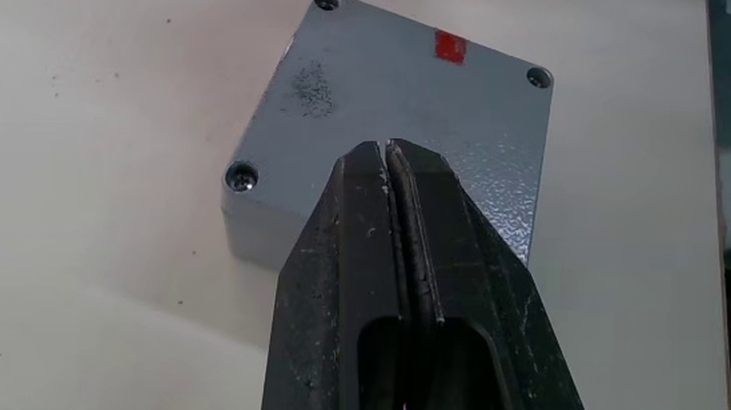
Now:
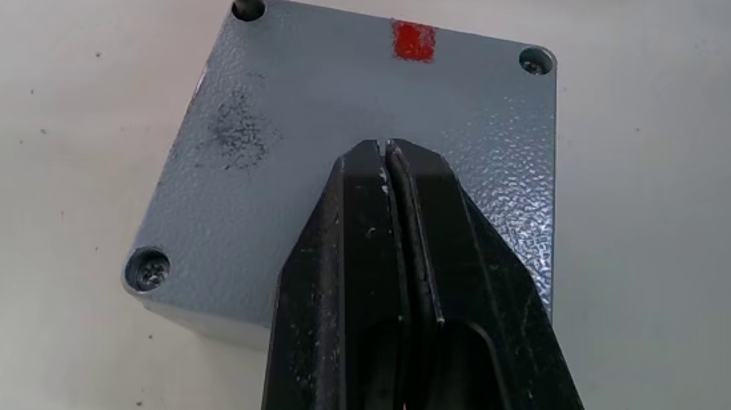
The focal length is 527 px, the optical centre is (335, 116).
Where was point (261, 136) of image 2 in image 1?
[331, 94]
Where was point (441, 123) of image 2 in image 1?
[465, 107]
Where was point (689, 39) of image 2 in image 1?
[656, 90]
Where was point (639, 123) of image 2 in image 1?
[608, 149]
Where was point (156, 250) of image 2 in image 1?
[248, 165]
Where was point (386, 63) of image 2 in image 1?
[427, 60]
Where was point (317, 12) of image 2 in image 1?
[379, 11]
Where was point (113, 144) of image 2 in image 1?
[176, 96]
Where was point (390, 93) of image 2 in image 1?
[430, 80]
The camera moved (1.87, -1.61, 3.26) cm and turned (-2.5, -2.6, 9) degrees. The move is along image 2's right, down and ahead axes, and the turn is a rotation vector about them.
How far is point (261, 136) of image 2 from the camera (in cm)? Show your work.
Same point in image 1: (331, 94)
Lens distortion: small
With the camera's turn undone = (331, 94) rotated by (2.5, 2.6, -9) degrees = (350, 70)
Shift in x = 350 - 261 = 89 px
Pixels from centre = 350 - 335 = 15 px
Depth = (focal length × move right - pixels from centre × move ahead) / shift = (527 × 1.87 - 15 × 3.26) / 89 = (985.49 - 48.9) / 89 = 936.59 / 89 = 10.5 cm
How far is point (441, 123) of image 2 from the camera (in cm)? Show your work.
Same point in image 1: (465, 107)
Lens distortion: small
With the camera's turn undone = (465, 107) rotated by (2.5, 2.6, -9) degrees = (486, 61)
Shift in y = 61 - 123 = -62 px
Pixels from centre = 61 - 116 = -55 px
Depth = (focal length × move down - pixels from centre × move ahead) / shift = (527 × (-1.61) - (-55) × 3.26) / (-62) = (-848.47 - (-179.3)) / (-62) = -669.17 / (-62) = 10.8 cm
